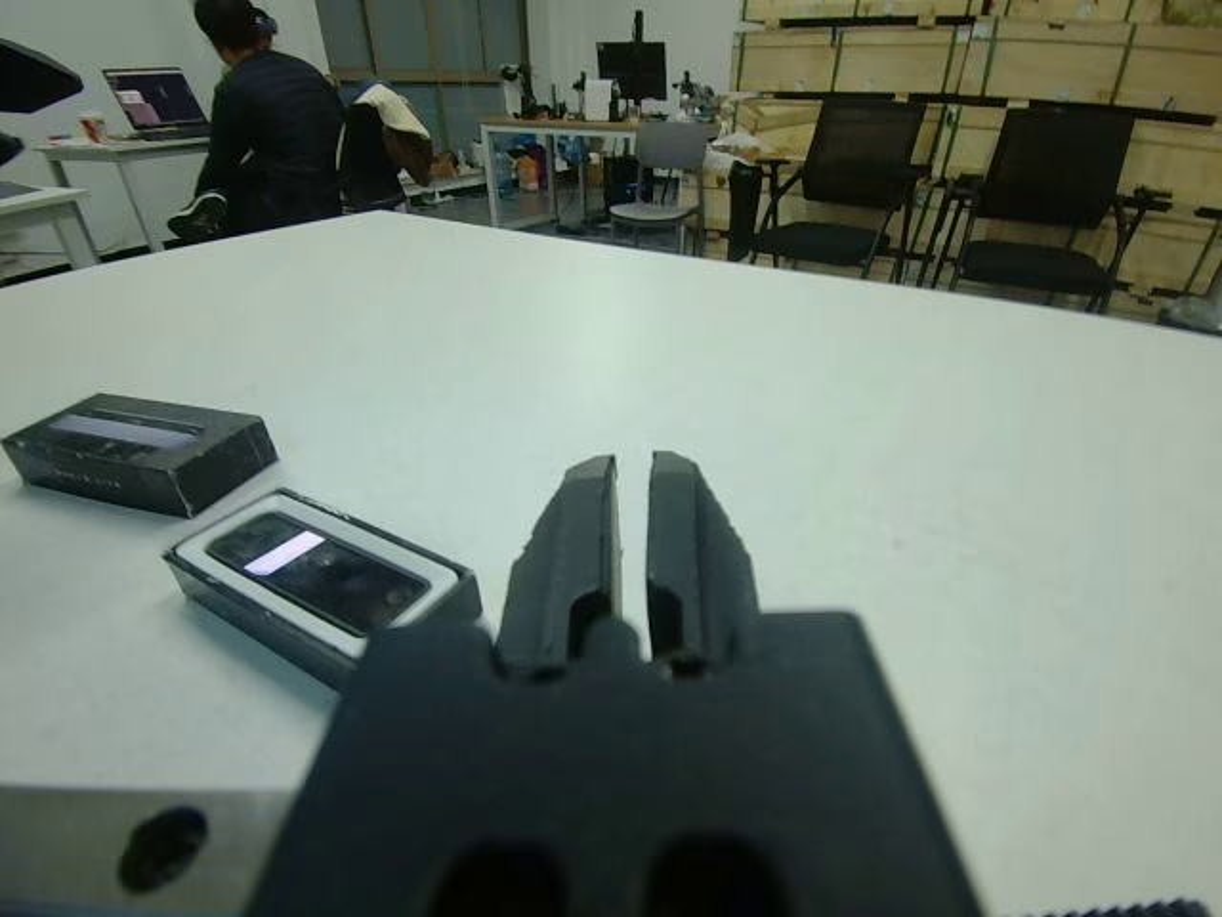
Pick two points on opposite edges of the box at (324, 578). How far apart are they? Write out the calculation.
Real size ≈ 5.5 cm
Endpoints: (286, 660), (353, 518)
Size in pixels = √((353 - 286)² + (660 - 518)²) = 157 px
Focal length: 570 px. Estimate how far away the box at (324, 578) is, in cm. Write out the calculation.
Depth = focal length · real size / size in pixels = 570 · 5.5 / 157 = 20.0 cm
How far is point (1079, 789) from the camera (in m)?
0.157
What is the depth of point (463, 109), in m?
4.103
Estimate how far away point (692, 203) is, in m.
2.784
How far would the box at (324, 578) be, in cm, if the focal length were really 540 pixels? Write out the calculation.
Depth = focal length · real size / size in pixels = 540 · 5.5 / 157 = 18.9 cm
